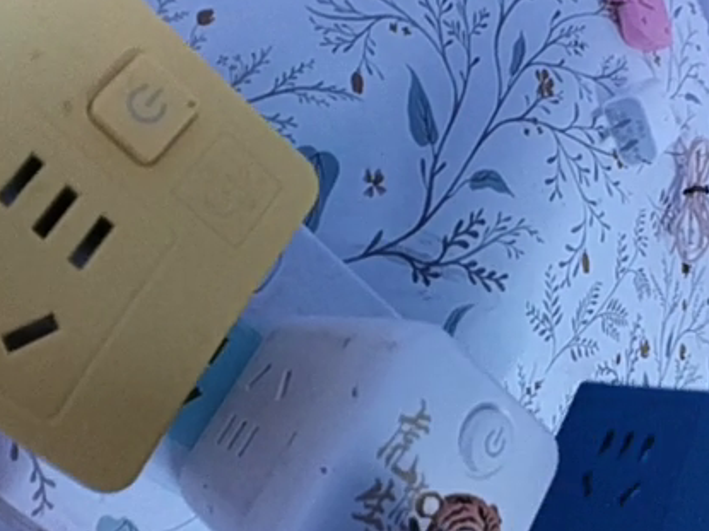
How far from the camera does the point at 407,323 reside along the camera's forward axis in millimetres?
105

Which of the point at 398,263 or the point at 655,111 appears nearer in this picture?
the point at 398,263

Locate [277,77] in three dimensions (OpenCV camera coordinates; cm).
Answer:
(-2.7, -6.3, 18.9)

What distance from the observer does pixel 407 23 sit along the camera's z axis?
22.3cm

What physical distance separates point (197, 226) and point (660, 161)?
1.139ft

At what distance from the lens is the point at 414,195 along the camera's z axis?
0.22 metres

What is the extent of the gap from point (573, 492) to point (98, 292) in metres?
0.13

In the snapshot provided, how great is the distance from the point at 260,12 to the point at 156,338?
147mm

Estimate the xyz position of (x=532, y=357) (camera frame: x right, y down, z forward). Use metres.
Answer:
(0.079, 0.042, 0.251)

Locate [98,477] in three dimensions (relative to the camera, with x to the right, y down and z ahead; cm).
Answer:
(-3.4, 2.8, 6.9)

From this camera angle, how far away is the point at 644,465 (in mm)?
133

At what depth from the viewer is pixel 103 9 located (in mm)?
73

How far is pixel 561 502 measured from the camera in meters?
0.14

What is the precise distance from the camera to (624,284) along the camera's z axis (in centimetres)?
30.0

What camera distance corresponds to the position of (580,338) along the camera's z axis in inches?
10.74

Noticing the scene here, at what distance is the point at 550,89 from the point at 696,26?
0.27 metres

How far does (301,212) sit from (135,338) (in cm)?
3.2

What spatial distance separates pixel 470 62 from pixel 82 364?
8.60 inches

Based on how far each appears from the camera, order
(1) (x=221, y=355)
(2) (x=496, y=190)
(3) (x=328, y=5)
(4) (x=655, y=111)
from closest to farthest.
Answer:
1. (1) (x=221, y=355)
2. (3) (x=328, y=5)
3. (2) (x=496, y=190)
4. (4) (x=655, y=111)

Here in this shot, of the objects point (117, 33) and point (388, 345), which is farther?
point (388, 345)

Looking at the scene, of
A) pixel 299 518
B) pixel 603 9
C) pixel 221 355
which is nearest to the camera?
pixel 299 518

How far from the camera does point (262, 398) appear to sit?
121 millimetres

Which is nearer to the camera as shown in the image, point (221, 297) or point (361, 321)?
point (221, 297)
